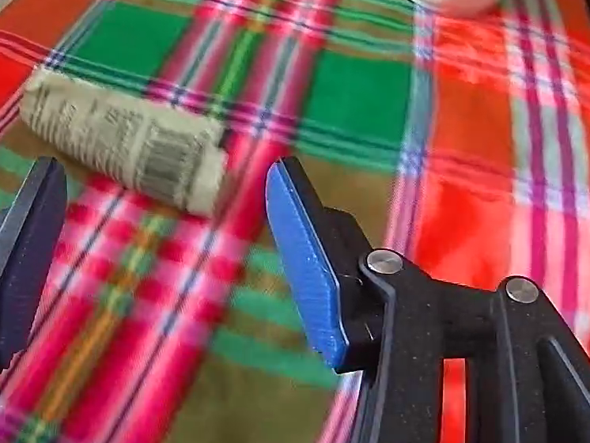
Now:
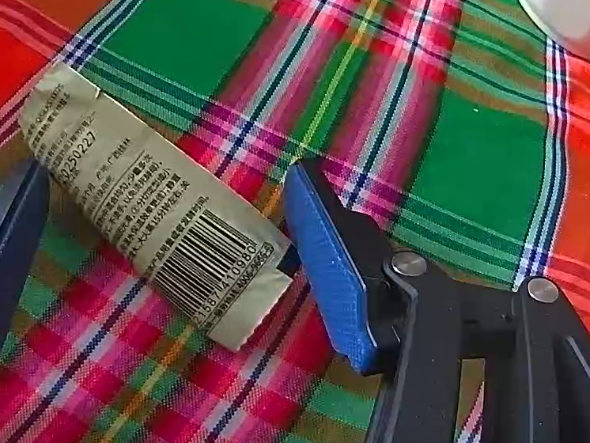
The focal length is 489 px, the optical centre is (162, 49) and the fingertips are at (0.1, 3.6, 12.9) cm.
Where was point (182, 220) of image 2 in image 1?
[145, 139]
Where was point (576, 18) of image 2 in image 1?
out of view
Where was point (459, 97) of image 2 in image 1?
[338, 54]
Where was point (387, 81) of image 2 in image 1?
[281, 51]
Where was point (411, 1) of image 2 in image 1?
out of view
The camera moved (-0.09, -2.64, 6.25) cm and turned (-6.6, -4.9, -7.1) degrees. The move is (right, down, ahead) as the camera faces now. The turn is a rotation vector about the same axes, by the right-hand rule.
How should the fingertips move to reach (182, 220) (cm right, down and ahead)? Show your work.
In image 1: (145, 139)
Lens distortion: small
Corrected for the turn = (145, 139) rotated by (6.6, 4.9, 7.1) degrees = (179, 82)
Disparity in y = 82 - 220 = -138 px
Pixels from centre = 82 - 49 = 33 px
Depth = (focal length * move down - pixels from centre * move ahead) / disparity = (489 * (-2.64) - 33 * 6.25) / (-138) = (-1290.96 - 206.25) / (-138) = -1497.21 / (-138) = 10.8 cm
Right of the camera ≈ 0.5 cm
Down from the camera ≈ 4.0 cm
From the fingertips = (right, down, depth) - fingertips = (0.5, 4.0, 10.8) - (0.1, 3.6, 12.9) = (0.4, 0.4, -2.1) cm
Between the fingers? yes
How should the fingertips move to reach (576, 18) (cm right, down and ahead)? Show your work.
In image 1: out of view, so can't triangulate
Depth ≈ 13.8 cm
Right of the camera ≈ 16.1 cm
Down from the camera ≈ -1.2 cm
From the fingertips = (right, down, depth) - fingertips = (16.1, -1.2, 13.8) - (0.1, 3.6, 12.9) = (16.0, -4.8, 0.9) cm
Between the fingers? no
